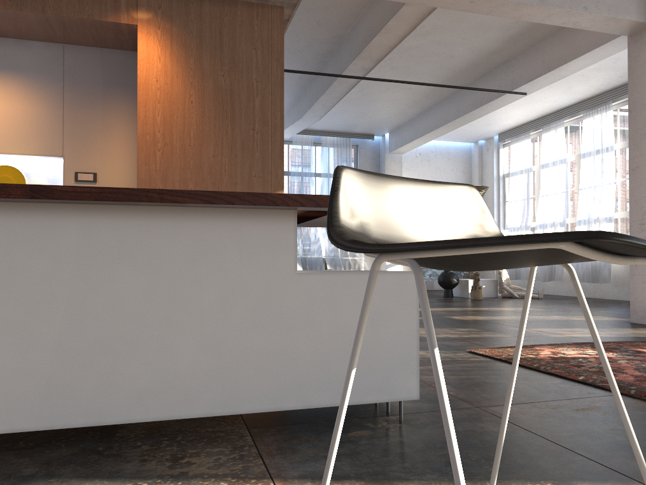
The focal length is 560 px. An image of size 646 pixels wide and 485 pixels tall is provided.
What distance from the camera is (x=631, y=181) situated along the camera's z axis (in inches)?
254

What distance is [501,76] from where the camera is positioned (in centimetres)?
928

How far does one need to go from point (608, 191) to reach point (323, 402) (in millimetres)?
10015

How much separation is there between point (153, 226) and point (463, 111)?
931cm

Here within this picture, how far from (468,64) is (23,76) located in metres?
6.88

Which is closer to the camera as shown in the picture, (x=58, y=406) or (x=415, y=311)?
(x=58, y=406)

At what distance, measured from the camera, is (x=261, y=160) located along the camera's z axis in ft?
14.4

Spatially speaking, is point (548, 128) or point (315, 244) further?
point (315, 244)

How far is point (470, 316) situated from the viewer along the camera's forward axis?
287 inches

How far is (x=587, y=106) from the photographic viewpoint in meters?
11.1

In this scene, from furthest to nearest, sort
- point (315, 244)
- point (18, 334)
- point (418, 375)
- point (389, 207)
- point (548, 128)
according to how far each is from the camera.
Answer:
point (315, 244)
point (548, 128)
point (418, 375)
point (18, 334)
point (389, 207)

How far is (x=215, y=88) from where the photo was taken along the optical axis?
170 inches

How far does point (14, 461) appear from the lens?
2.02 m

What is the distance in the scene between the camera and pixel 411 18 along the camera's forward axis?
644cm

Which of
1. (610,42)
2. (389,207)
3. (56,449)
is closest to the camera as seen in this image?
(389,207)

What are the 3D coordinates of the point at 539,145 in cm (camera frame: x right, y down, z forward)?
(505, -227, 1300)

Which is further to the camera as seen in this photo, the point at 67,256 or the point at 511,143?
the point at 511,143

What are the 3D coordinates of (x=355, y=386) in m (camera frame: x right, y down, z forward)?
(0.14, 0.60, 2.32)

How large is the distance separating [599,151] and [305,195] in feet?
34.0

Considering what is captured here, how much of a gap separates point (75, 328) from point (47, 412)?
31 centimetres

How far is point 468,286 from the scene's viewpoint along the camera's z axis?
11352 mm

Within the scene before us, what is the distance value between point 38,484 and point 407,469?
3.88 feet

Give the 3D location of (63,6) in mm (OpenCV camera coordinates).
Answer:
(-1821, -1653, 4078)
